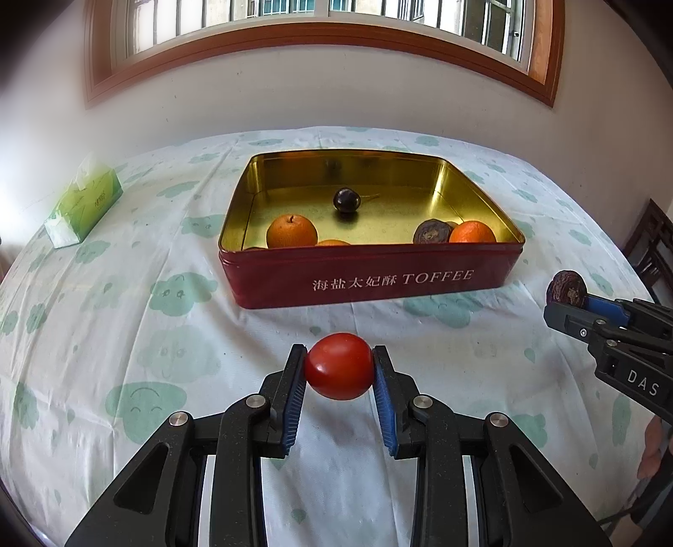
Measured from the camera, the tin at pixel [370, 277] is 17 cm away.
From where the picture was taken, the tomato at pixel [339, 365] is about 10 cm away.
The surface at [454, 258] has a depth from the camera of 17 cm.
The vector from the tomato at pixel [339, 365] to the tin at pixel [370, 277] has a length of 8 cm.
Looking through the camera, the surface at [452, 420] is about 7 cm away.
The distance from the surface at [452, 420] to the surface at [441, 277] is 13 cm.
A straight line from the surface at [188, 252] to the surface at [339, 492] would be 23 cm long.
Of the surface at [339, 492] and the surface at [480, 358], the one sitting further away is the surface at [480, 358].
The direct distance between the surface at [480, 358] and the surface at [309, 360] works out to 12 cm.
